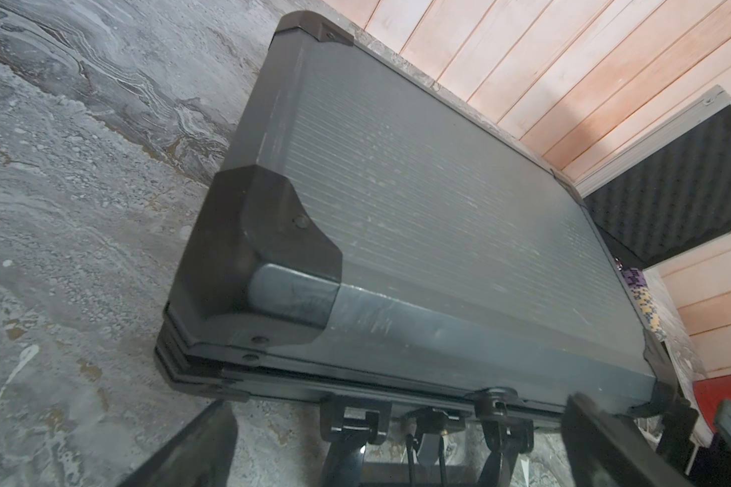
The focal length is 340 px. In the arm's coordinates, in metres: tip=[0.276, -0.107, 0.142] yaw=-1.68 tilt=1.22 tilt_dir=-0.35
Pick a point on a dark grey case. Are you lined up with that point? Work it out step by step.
Dark grey case: at (448, 184)
Going straight down, the gripper lands at: (266, 459)
Gap right in the picture ~ 0.054 m
Gap up in the picture ~ 0.134 m
Picture right, in the arm's axes = (cos(yaw), sin(yaw)) = (cos(-1.68), sin(-1.68)) = (-0.109, -0.994)
Picture up, in the arm's axes = (-sin(yaw), cos(yaw)) = (0.994, -0.109)
Move = gap right * picture right + gap up * picture up = 0.054 * (-0.109, -0.994) + 0.134 * (0.994, -0.109) = (0.127, -0.068) m
Goal = tip + move = (0.276, -0.107) + (0.127, -0.068) = (0.403, -0.175) m
Distance to move = sqrt(0.127**2 + (-0.068)**2) = 0.144 m
Lined up (within 0.02 m)? 0.144 >= 0.02, so no
